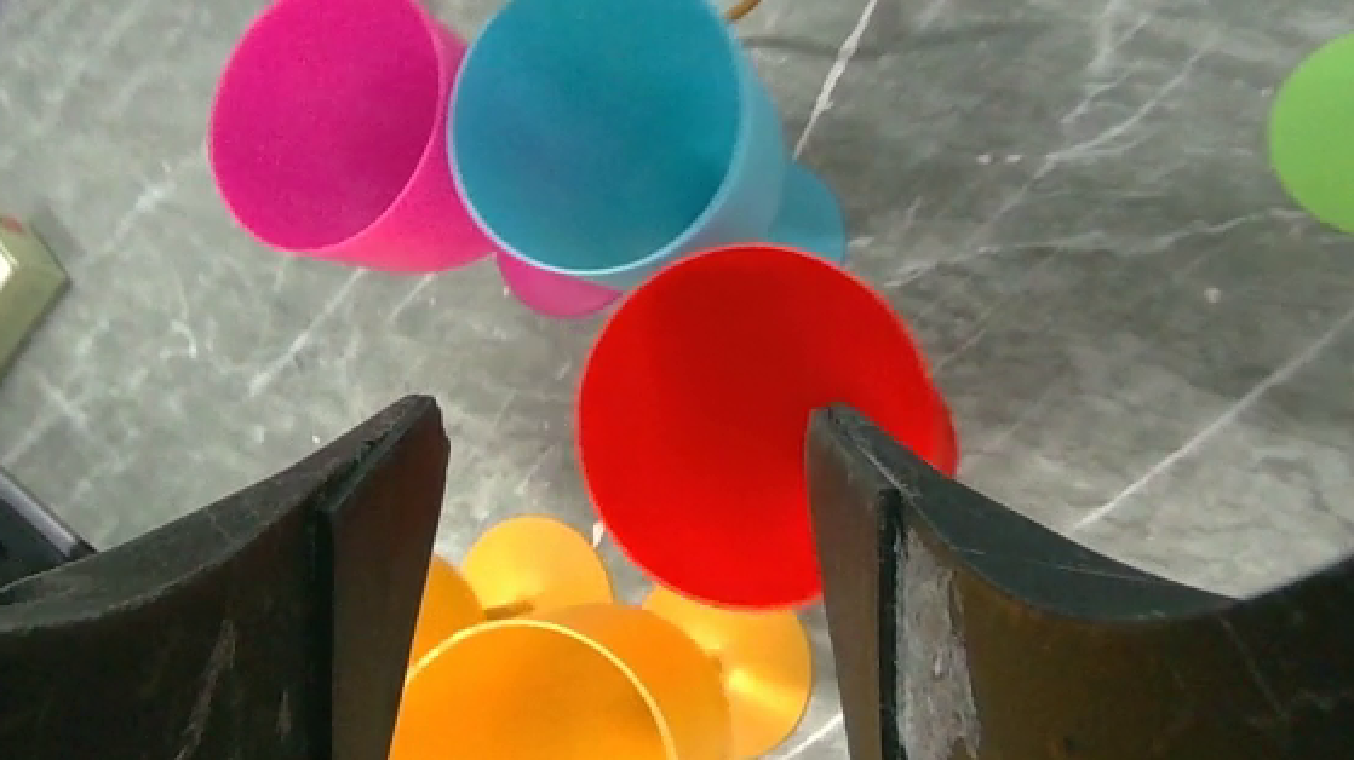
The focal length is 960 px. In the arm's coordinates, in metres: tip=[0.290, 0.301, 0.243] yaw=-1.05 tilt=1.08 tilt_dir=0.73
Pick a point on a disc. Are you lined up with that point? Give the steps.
Disc: pixel (1345, 114)
Going straight down, the gripper lands at: (868, 438)
Gap right in the picture ≈ 0.164 m
Gap up in the picture ≈ 0.110 m
Picture right, in the arm's axes = (cos(yaw), sin(yaw)) = (cos(-1.05), sin(-1.05)) = (0.498, -0.867)
Picture up, in the arm's axes = (-sin(yaw), cos(yaw)) = (0.867, 0.498)
Move = gap right · picture right + gap up · picture up = 0.164 · (0.498, -0.867) + 0.110 · (0.867, 0.498) = (0.177, -0.087) m
Target = tip + move = (0.290, 0.301) + (0.177, -0.087) = (0.467, 0.214) m
Distance to move = √(0.177² + (-0.087)²) = 0.197 m
Lined up (within 0.02 m)? 0.197 ≥ 0.02, so no
